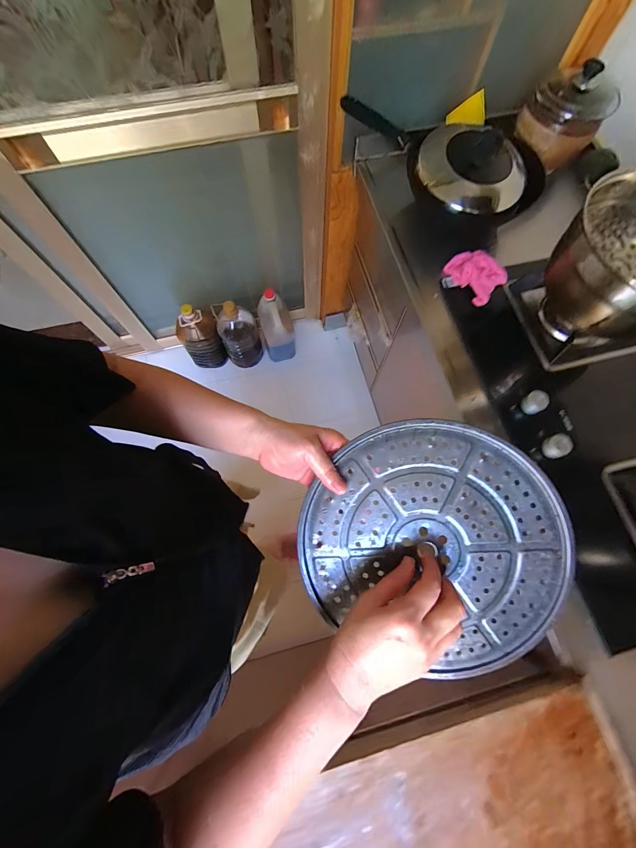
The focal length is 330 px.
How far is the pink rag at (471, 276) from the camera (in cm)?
74.4
